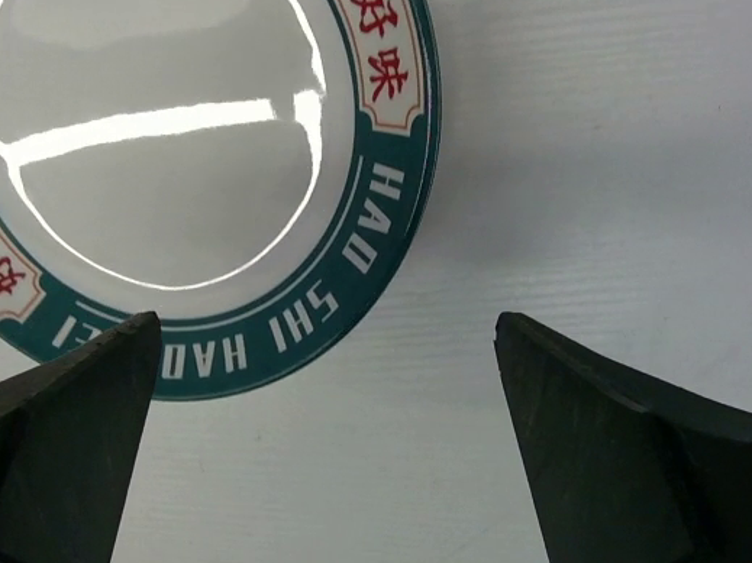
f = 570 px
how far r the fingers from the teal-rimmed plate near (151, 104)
11.1 centimeters.
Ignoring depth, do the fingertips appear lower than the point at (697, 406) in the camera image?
No.
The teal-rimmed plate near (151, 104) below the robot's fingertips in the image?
No.
